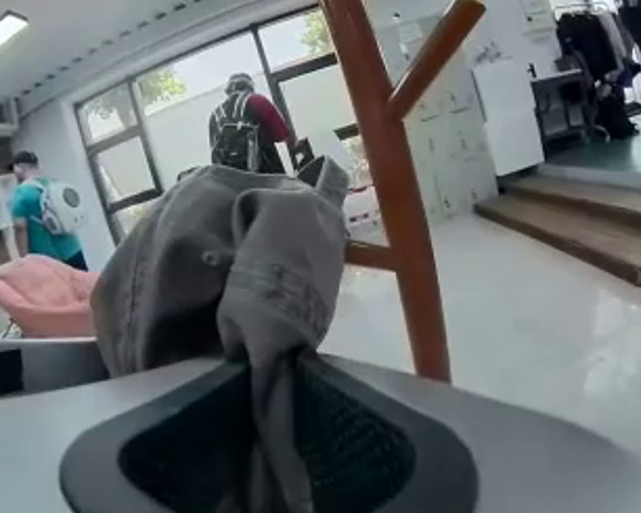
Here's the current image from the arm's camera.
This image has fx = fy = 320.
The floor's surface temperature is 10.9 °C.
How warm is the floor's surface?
10.9 °C

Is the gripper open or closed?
Closed on grey fabric

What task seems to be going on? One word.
Hanging

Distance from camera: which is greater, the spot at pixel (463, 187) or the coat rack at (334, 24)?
the spot at pixel (463, 187)

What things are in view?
Grey cap, wooden stand, two people, backpacks, pink cushion, windows, steps, hanging clothes

